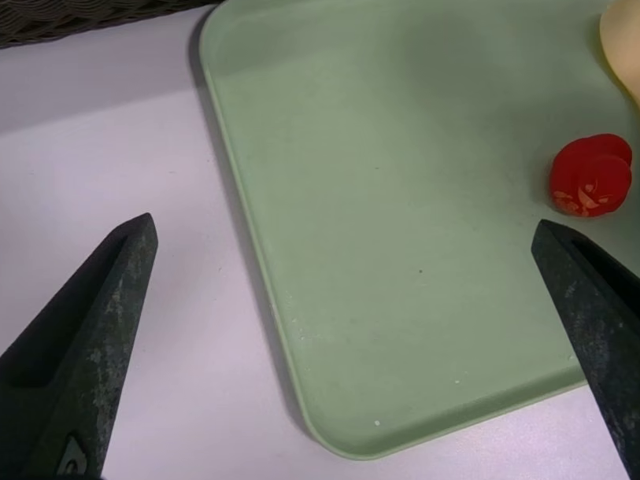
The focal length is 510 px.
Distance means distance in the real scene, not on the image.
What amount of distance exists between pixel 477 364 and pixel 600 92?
190 mm

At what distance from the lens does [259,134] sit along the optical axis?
29.2 cm

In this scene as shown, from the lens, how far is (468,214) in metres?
0.302

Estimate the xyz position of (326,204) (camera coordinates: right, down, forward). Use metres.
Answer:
(0.003, -0.020, 0.291)

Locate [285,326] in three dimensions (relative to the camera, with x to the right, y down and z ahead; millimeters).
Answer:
(-19, 48, 277)

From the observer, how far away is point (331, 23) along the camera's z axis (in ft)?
1.013

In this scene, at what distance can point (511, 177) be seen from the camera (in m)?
0.309

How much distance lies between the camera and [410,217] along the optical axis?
0.297 meters

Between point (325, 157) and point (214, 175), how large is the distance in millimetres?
64

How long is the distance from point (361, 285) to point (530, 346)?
0.105m

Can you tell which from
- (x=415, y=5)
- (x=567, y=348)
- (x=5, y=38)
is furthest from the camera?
(x=415, y=5)

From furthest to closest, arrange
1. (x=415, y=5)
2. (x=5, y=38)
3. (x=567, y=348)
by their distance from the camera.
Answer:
(x=415, y=5) > (x=567, y=348) > (x=5, y=38)

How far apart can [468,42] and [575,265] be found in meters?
0.253

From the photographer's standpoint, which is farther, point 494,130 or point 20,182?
point 494,130

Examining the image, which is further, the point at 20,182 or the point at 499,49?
the point at 499,49

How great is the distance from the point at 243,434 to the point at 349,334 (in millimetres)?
78

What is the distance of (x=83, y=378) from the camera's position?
0.257 ft

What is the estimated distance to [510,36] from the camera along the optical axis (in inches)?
12.76

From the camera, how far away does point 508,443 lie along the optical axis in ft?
0.935

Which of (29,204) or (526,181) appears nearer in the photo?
(29,204)

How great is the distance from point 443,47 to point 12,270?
0.919 ft

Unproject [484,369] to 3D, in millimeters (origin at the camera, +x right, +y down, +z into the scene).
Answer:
(93, 73, 289)

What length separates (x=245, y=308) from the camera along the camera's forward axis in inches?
10.91
